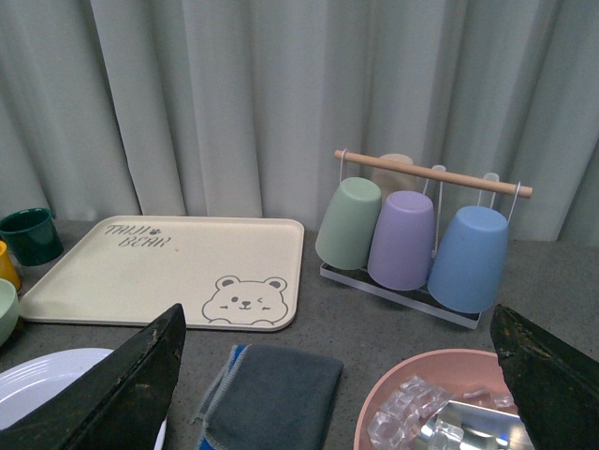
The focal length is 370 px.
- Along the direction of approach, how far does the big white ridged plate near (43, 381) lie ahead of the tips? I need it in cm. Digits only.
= 19.2
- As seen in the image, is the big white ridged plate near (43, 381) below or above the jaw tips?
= below
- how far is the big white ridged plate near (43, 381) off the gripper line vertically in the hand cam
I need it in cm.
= 27.9 down
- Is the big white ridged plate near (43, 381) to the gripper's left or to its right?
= left
